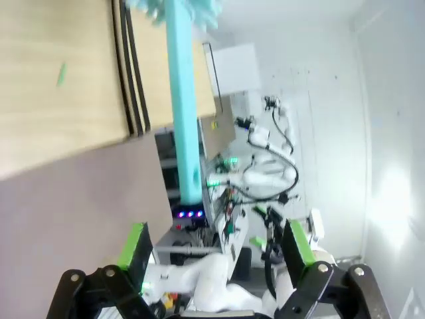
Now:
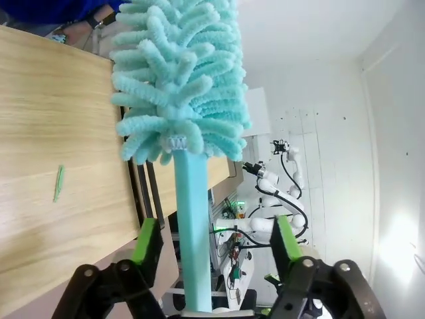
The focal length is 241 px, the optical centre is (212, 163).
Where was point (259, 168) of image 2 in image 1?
[251, 122]
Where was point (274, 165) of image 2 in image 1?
[265, 121]
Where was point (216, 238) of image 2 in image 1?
[210, 193]
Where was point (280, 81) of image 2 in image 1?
[271, 40]
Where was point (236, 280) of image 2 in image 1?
[230, 235]
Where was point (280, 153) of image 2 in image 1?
[271, 109]
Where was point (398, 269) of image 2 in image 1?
[390, 229]
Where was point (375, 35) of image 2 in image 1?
out of view
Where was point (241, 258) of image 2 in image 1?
[235, 214]
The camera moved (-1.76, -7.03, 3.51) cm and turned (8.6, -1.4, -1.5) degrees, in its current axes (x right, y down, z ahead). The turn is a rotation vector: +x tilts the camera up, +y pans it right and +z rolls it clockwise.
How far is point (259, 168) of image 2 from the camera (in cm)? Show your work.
Match in image 1: (251, 122)
Lens distortion: small
Corrected for the turn = (251, 122) rotated by (-8.6, 1.4, 1.5) degrees = (257, 160)
Disparity in y = 160 - 168 = -8 px, too small to triangulate
Estimated depth ≈ 197.1 cm
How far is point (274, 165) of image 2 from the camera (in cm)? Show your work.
Match in image 1: (265, 121)
Lens distortion: small
Corrected for the turn = (265, 121) rotated by (-8.6, 1.4, 1.5) degrees = (271, 159)
Disparity in y = 159 - 165 = -6 px, too small to triangulate
Estimated depth ≈ 240.8 cm
